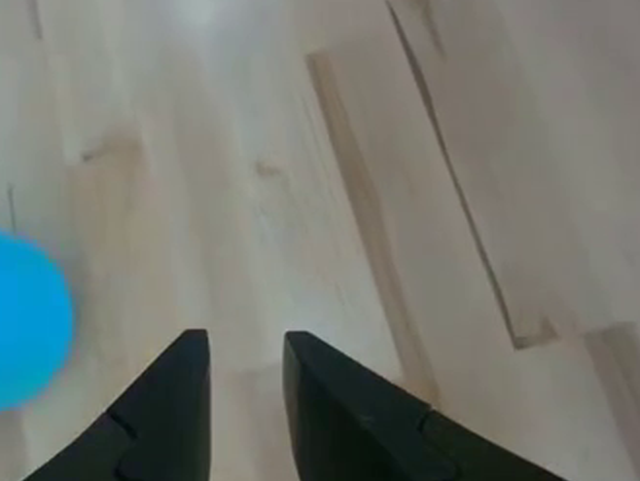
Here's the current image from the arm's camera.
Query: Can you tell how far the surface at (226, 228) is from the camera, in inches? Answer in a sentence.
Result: Looking through the camera, the surface at (226, 228) is about 11.5 inches away.
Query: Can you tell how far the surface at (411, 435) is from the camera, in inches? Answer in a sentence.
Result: Looking through the camera, the surface at (411, 435) is about 2.9 inches away.
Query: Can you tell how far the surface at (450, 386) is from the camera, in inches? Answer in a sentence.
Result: Looking through the camera, the surface at (450, 386) is about 10.5 inches away.
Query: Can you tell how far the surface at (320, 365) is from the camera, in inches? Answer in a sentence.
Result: Looking through the camera, the surface at (320, 365) is about 3.7 inches away.
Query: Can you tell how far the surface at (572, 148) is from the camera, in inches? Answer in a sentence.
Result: Looking through the camera, the surface at (572, 148) is about 11.1 inches away.
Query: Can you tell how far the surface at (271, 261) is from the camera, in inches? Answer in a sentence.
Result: Looking through the camera, the surface at (271, 261) is about 11.3 inches away.
